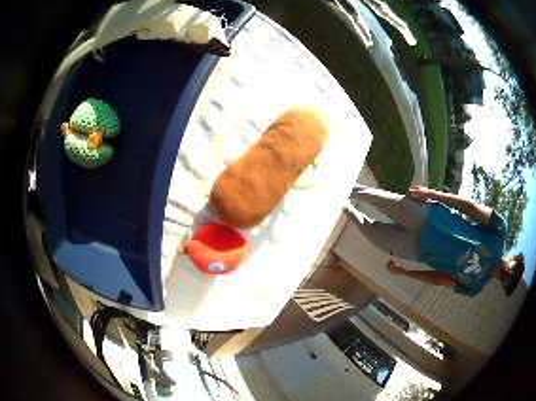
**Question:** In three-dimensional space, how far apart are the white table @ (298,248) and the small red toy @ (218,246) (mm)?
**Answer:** 210

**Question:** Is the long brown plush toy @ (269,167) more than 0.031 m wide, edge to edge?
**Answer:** Yes.

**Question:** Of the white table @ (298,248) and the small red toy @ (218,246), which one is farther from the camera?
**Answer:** white table

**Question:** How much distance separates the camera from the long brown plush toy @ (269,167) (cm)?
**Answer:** 16.2

